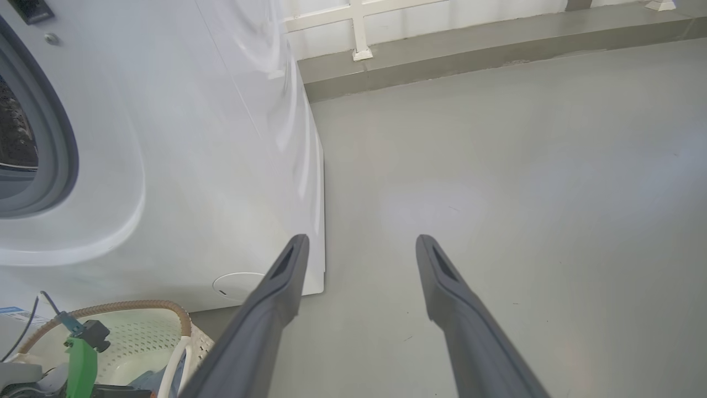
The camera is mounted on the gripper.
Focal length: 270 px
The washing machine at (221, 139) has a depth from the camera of twenty-three centimetres.
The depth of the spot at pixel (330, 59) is ninety-seven centimetres.
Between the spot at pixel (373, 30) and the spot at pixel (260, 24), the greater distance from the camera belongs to the spot at pixel (373, 30).
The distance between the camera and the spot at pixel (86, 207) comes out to twenty-nine centimetres.
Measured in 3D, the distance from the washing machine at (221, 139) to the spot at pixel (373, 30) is ninety-four centimetres.
